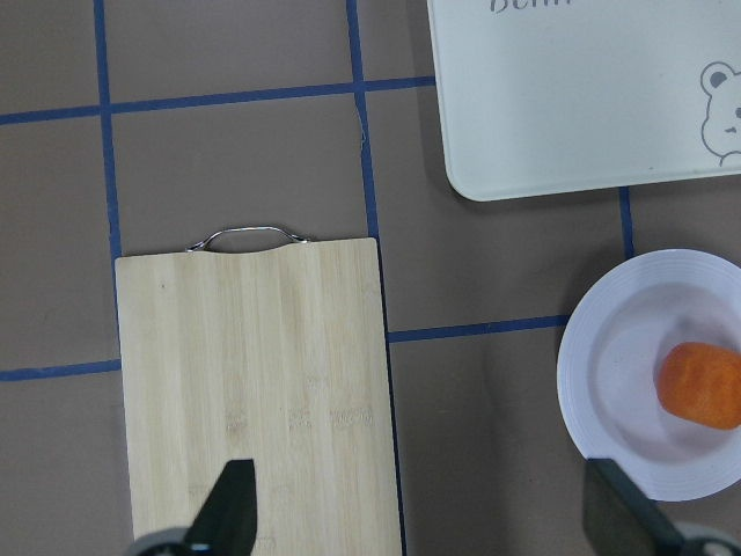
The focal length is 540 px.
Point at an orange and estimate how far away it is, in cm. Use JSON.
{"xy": [698, 385], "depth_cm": 45.2}
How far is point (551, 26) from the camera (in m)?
0.515
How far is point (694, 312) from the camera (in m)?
0.493
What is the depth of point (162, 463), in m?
0.490
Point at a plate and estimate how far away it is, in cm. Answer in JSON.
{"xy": [662, 300], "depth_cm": 49.1}
